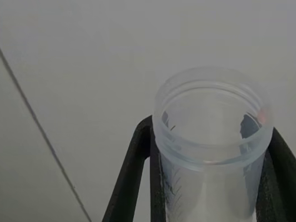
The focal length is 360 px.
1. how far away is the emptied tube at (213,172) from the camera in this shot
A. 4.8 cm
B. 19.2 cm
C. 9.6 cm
C. 9.6 cm
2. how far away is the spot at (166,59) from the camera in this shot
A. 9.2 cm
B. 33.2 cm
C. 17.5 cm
B. 33.2 cm
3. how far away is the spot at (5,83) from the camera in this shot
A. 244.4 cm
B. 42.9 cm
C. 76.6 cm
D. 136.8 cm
B. 42.9 cm
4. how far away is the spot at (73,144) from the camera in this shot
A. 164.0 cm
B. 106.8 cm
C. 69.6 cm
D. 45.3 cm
D. 45.3 cm
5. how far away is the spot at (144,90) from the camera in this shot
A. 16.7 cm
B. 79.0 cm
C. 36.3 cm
C. 36.3 cm
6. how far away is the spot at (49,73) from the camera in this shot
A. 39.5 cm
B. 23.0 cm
A. 39.5 cm
